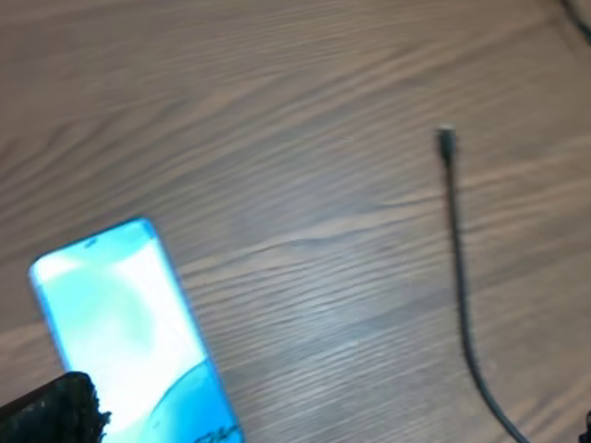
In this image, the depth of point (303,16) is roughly 414 millimeters.
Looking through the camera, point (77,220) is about 349 millimeters away.
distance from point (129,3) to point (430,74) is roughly 237 millimeters
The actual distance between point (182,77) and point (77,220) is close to 125 millimeters.
